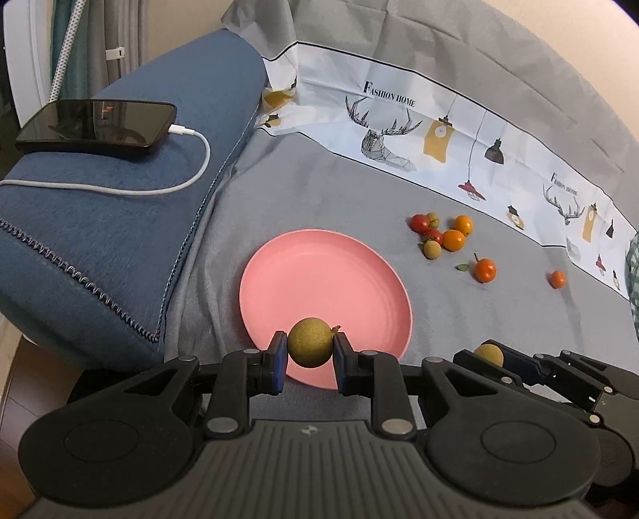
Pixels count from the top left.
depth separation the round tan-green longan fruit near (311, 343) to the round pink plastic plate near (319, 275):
22.3 cm
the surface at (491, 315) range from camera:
40.0 cm
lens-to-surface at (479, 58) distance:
47.6 cm
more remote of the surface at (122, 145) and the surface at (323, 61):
the surface at (323, 61)
